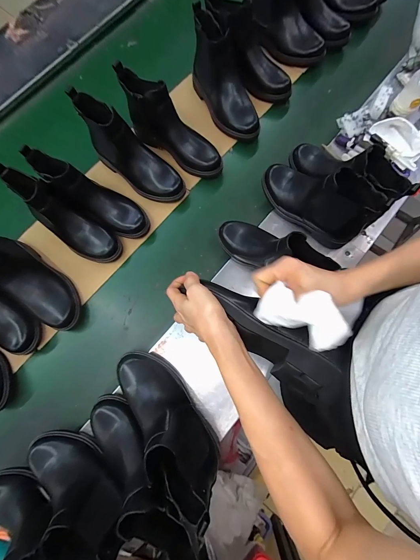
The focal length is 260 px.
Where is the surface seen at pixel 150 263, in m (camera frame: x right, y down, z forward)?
(-0.144, -0.041, 0.622)

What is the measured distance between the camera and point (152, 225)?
64.6cm

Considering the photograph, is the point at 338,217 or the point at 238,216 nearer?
the point at 338,217

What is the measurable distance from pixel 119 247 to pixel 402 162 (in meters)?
0.730

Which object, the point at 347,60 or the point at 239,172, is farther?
the point at 347,60

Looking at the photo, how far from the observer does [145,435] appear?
1.437 ft

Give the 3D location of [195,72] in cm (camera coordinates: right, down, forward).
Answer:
(-4.0, -57.6, 71.2)

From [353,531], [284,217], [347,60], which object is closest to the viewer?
[353,531]

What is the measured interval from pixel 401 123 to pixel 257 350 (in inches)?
26.77

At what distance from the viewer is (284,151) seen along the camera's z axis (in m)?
0.700

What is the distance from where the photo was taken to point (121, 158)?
23.73 inches

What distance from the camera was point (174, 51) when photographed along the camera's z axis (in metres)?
0.844

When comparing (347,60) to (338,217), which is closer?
(338,217)

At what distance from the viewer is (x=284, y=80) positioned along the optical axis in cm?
68.7

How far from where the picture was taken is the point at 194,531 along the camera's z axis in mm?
356

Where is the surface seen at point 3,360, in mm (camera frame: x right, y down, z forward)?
(-466, 181, 586)

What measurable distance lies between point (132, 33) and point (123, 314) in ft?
2.812

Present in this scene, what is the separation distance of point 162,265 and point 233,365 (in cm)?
39.4

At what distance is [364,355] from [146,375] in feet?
1.188

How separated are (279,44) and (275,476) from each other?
986 millimetres

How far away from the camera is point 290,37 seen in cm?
70.7

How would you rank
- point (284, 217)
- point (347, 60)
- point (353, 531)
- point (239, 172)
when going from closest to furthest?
1. point (353, 531)
2. point (284, 217)
3. point (239, 172)
4. point (347, 60)

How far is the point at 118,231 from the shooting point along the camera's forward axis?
0.616 m
